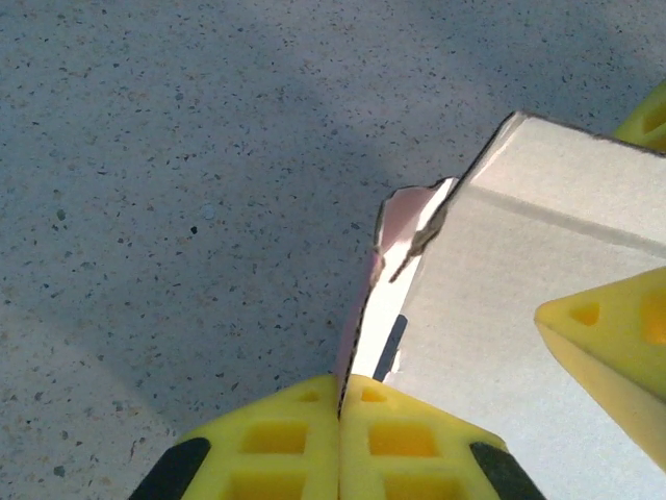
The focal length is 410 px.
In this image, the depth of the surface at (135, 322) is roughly 7 in.
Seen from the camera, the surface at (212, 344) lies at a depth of 7 in.
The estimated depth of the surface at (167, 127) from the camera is 8 in.
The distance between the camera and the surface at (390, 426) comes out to 3 in.
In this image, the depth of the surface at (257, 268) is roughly 7 in.
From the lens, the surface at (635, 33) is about 12 in away.
